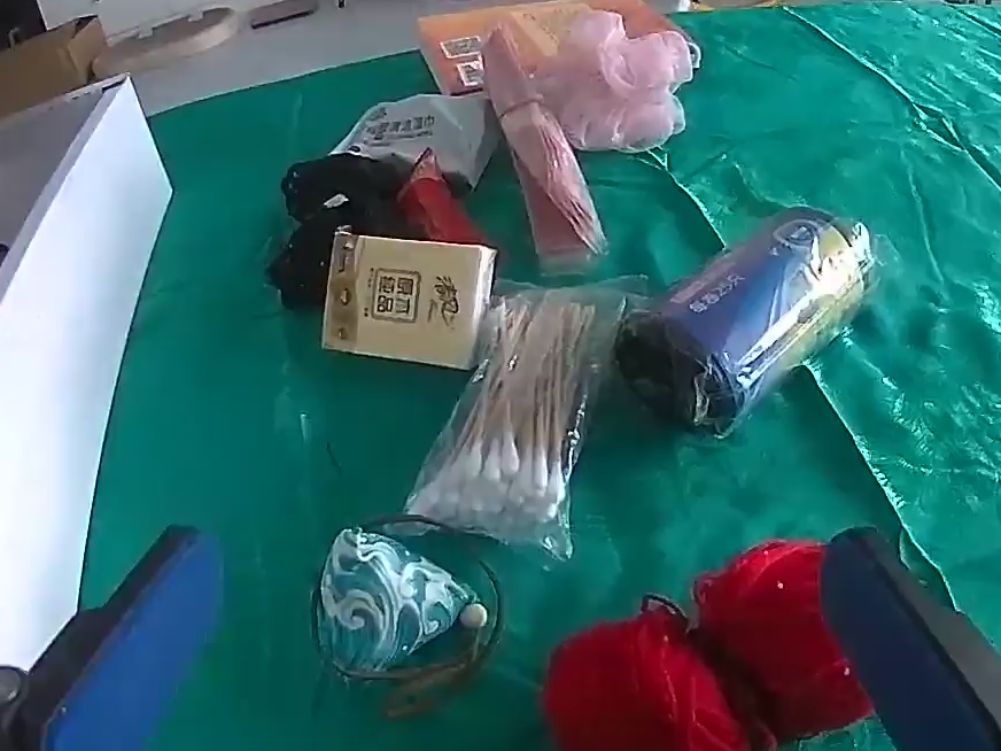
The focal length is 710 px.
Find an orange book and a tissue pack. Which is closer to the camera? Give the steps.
Orange book: at (466, 28), depth ≈ 56.7 cm
Tissue pack: at (410, 300), depth ≈ 31.0 cm
Compare the depths: 31.0 < 56.7
Closer: tissue pack
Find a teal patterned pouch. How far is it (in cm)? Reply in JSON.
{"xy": [393, 604], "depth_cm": 21.4}
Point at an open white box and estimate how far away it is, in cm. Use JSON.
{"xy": [14, 369], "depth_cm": 23.9}
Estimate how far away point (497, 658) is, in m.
0.221
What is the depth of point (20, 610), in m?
0.202
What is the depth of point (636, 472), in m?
0.271
